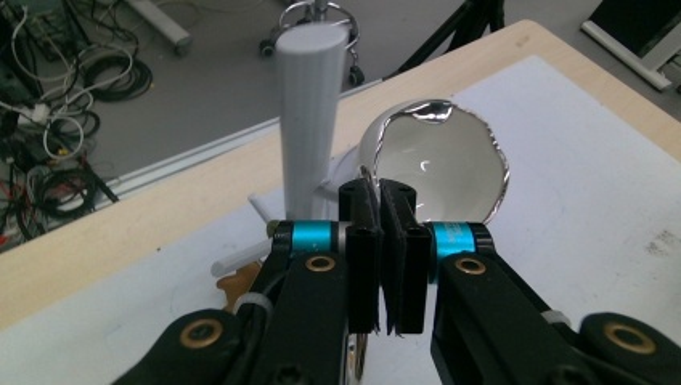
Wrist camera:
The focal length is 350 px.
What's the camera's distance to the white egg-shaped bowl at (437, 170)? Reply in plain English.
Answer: I'd say 34.8 centimeters.
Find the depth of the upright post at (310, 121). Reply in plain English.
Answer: 11.4 centimeters from the camera.
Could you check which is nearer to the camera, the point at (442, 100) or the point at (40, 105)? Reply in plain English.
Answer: The closer one is the point at (442, 100).
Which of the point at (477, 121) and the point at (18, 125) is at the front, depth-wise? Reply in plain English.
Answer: The point at (477, 121) is the nearer one.
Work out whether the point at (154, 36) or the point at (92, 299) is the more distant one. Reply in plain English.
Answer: The point at (154, 36) is deeper.
